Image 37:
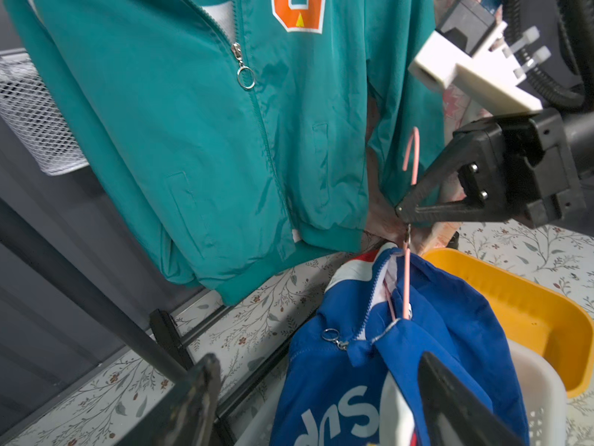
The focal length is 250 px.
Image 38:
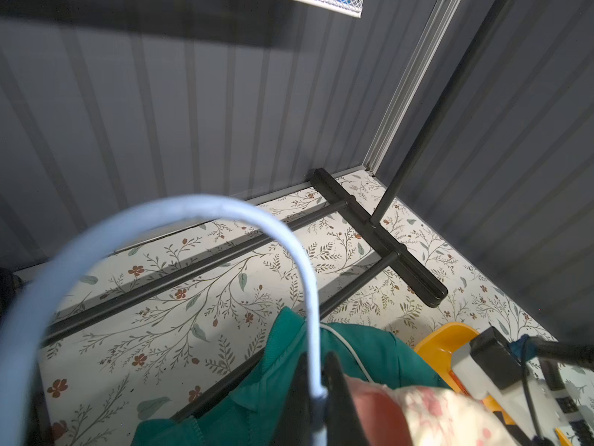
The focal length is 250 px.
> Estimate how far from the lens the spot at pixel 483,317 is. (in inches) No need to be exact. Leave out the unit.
19
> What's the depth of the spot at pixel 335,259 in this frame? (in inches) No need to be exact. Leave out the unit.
20
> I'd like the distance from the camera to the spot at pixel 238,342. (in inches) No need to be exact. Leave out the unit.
14
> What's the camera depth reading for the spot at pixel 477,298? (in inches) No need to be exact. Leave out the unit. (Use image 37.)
10
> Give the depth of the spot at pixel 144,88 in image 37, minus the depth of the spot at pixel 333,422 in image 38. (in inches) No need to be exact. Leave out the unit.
8
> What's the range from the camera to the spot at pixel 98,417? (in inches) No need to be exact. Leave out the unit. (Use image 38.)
11
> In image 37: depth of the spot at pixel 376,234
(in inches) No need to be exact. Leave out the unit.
22
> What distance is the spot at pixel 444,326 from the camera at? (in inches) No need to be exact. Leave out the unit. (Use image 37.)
10
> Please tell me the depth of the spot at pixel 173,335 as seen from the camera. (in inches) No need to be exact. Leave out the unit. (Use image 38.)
14
